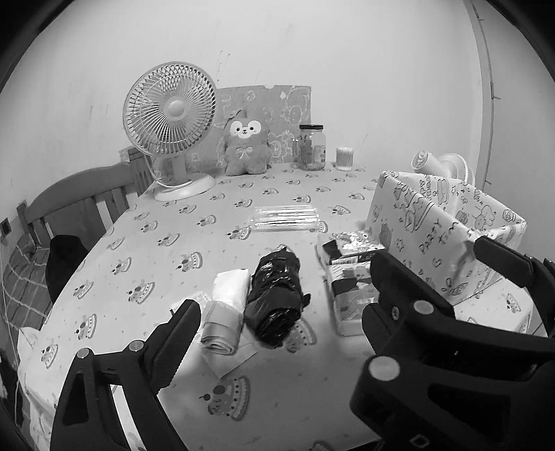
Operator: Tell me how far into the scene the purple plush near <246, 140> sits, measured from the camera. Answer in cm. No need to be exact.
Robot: 55
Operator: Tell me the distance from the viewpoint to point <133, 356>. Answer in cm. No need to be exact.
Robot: 6
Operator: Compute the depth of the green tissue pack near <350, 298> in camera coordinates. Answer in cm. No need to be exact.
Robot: 17
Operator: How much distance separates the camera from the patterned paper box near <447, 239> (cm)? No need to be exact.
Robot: 14
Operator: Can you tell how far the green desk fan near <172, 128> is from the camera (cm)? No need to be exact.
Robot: 35
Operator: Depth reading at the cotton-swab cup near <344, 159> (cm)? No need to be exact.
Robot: 61
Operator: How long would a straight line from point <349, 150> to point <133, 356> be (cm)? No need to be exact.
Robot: 69
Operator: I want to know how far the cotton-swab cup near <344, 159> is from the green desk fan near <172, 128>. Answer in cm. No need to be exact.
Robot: 50
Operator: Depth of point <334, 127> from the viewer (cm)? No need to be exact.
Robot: 67
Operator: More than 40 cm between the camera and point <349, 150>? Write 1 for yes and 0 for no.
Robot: 1
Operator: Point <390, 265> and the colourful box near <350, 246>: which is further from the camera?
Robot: colourful box near <350, 246>
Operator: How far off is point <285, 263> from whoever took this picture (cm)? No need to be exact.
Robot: 20
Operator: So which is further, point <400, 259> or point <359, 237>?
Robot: point <359, 237>
